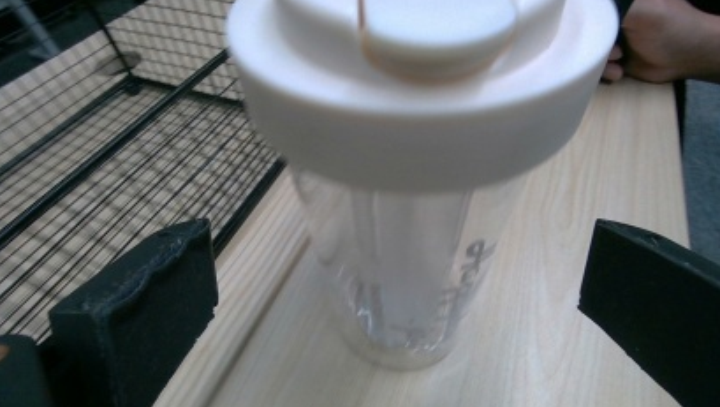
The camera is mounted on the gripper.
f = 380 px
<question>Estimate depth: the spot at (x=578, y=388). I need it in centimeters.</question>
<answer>The depth is 18.4 cm.</answer>
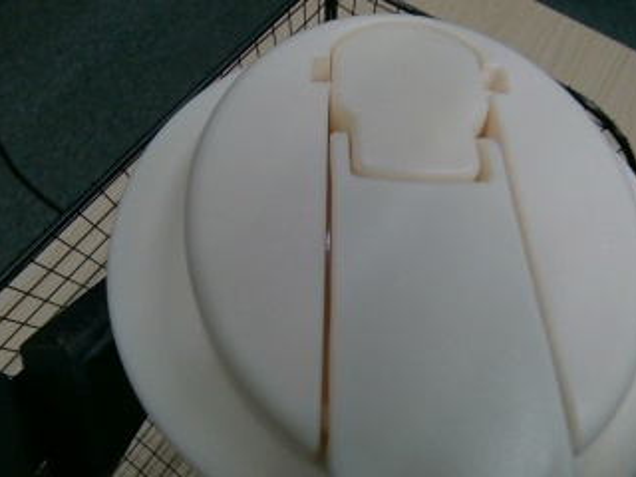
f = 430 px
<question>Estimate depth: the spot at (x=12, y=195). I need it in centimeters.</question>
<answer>The depth is 105.1 cm.</answer>
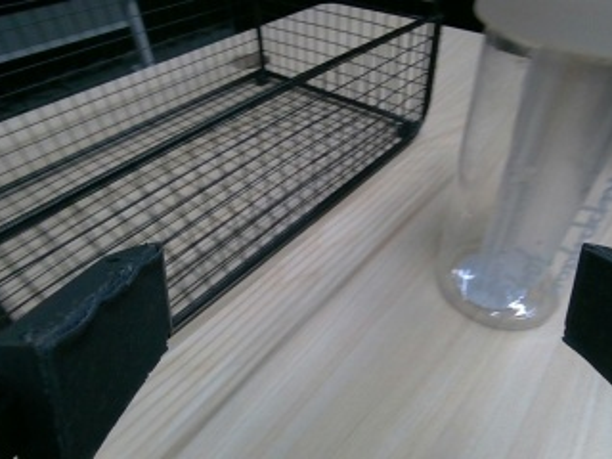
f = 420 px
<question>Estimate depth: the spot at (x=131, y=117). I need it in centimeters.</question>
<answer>The depth is 41.3 cm.</answer>
